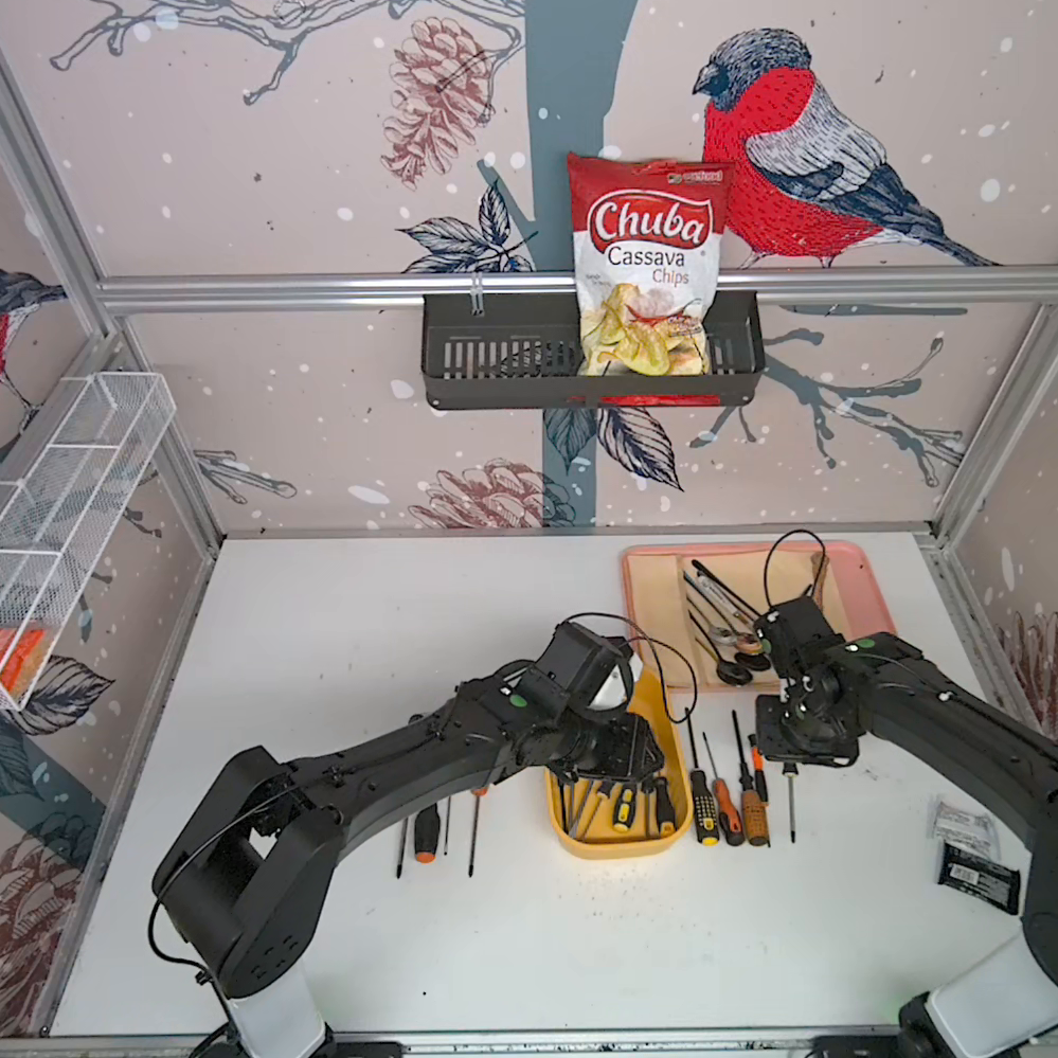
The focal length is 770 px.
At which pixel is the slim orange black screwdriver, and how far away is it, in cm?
(727, 813), 91.2 cm
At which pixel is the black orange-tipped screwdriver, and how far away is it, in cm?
(428, 827), 89.5 cm
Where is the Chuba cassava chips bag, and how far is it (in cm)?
(648, 236), 83.0 cm
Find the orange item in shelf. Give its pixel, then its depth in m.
(12, 656), 0.652 m
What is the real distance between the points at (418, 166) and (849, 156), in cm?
48.8
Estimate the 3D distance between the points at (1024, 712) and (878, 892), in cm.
40.8
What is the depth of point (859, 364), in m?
1.09
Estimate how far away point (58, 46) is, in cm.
76.9
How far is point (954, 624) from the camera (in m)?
1.12
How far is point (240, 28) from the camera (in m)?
0.76
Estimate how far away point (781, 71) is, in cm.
81.0
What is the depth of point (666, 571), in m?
1.17
